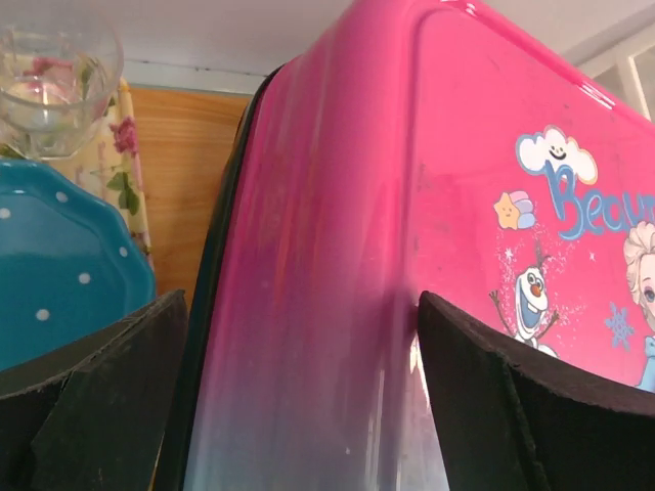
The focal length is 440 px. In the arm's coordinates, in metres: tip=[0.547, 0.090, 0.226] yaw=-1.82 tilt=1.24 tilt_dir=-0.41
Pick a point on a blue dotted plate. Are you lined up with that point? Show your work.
Blue dotted plate: pixel (6, 268)
Where the gripper would land, going straight down: (298, 301)
Offset right in the image ~ -0.115 m
Offset up in the image ~ 0.044 m
Image right, in the arm's axes = (cos(yaw), sin(yaw)) = (cos(-1.82), sin(-1.82)) = (-0.247, -0.969)
Image up, in the arm's axes = (-sin(yaw), cos(yaw)) = (0.969, -0.247)
Move = offset right * image right + offset up * image up = -0.115 * (-0.247, -0.969) + 0.044 * (0.969, -0.247) = (0.071, 0.101) m
Target = tip + move = (0.547, 0.090) + (0.071, 0.101) = (0.618, 0.191) m
Distance to move = sqrt(0.071**2 + 0.101**2) = 0.123 m
Lined up (within 0.02 m)? 0.123 >= 0.02, so no
